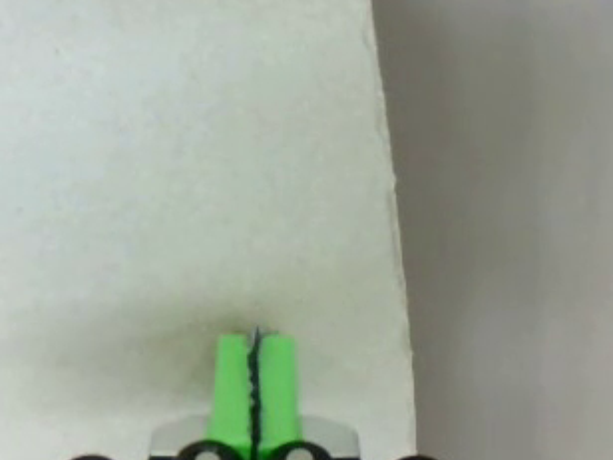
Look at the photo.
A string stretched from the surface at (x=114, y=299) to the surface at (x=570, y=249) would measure 15.1 cm.
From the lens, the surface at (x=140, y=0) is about 10.7 cm away.
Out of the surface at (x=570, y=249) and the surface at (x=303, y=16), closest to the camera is the surface at (x=303, y=16).
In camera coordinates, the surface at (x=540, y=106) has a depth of 20.2 cm.
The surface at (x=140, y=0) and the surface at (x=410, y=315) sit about 15.7 cm from each other.
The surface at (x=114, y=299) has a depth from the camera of 12.9 cm.
